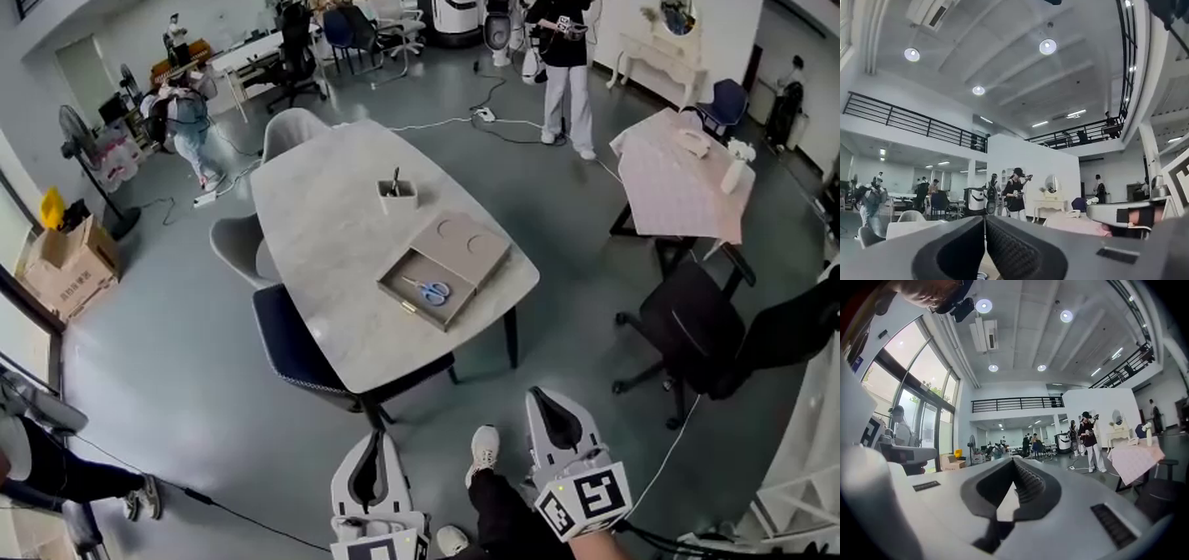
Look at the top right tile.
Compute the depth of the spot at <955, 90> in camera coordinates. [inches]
210 inches.

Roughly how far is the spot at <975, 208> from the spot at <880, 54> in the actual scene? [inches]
276 inches.

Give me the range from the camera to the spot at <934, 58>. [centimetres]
400 centimetres.

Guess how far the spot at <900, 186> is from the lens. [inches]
179 inches.

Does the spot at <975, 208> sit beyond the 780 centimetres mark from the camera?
No.

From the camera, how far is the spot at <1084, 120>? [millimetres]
8648 millimetres.

